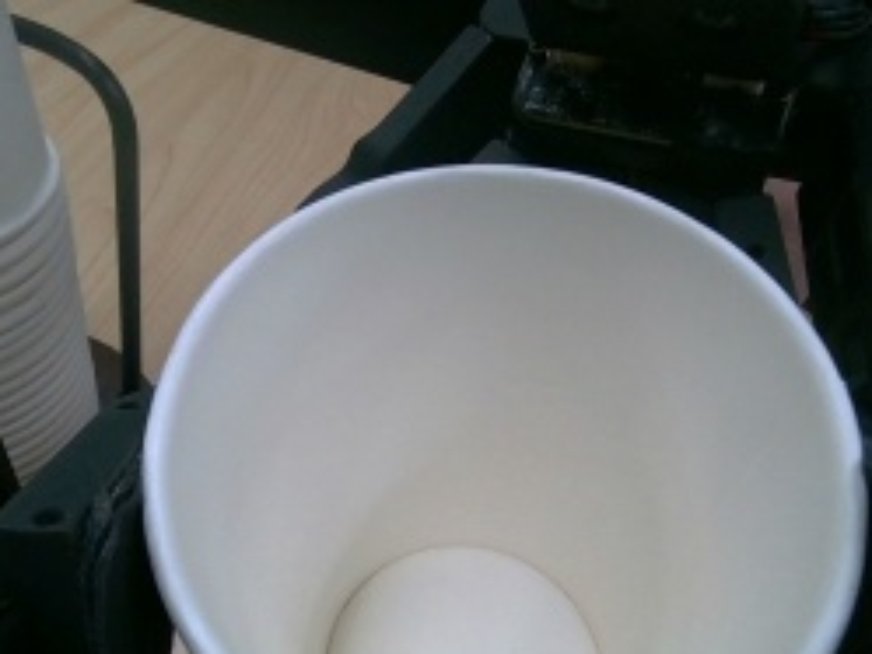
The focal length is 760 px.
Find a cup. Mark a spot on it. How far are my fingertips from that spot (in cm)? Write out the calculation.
Where the fingertips would meet: at (460, 470), depth ≈ 11.4 cm
Cup: at (478, 526), depth ≈ 15.1 cm
Ahead = object depth − fingertip depth = 15.1 − 11.4 = 3.7 cm
Right of the fingertips ≈ 0.7 cm
Down from the fingertips ≈ 1.4 cm
Straight-line distance = √(ahead² + right² + down²) = √(3.7² + 0.7² + 1.4²) = 4.0 cm
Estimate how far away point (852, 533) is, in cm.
7.4
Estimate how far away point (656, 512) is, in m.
0.11
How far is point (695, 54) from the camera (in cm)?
13.6
